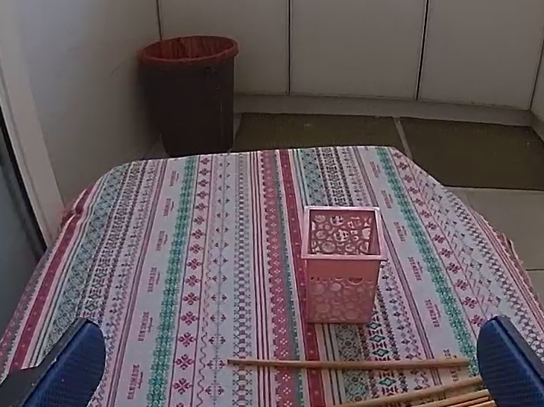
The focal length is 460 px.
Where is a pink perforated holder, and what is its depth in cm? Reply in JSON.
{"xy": [340, 238], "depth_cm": 48.6}
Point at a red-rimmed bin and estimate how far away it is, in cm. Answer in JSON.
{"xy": [188, 74], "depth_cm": 109.9}
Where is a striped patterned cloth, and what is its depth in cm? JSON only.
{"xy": [179, 255], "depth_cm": 55.7}
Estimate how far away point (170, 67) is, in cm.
108.8
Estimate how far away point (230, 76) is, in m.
1.188
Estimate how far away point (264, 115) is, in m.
1.480
